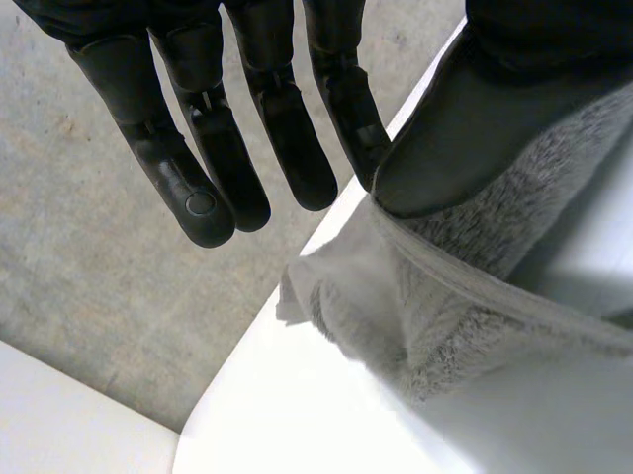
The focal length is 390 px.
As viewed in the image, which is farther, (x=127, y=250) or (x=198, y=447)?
(x=127, y=250)

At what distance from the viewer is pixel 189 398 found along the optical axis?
649 millimetres

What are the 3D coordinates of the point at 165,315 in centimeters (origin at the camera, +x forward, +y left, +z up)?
(63.2, 24.8, -12.3)

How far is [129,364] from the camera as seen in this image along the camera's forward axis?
0.625 meters

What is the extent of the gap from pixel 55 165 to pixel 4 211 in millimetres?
100

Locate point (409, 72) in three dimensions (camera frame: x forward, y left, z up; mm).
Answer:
(699, -167, 304)

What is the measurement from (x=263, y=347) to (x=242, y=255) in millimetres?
181

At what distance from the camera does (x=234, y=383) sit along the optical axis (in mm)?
534

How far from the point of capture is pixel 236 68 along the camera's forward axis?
2.073 ft

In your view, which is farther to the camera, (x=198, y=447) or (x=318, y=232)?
(x=318, y=232)

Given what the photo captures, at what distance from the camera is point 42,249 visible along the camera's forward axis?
58.5cm

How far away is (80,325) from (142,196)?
0.226 meters

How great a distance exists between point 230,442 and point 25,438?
0.242 metres

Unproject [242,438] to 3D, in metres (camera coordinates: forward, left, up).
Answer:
(0.390, 0.075, -0.201)

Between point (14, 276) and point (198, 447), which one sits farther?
point (14, 276)

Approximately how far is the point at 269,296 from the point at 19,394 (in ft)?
1.189

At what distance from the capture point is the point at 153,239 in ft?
2.036

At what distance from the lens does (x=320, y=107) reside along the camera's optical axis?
66.8cm

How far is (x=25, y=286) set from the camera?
0.583m

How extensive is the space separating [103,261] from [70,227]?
6.9 centimetres

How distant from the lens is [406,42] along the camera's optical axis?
693mm
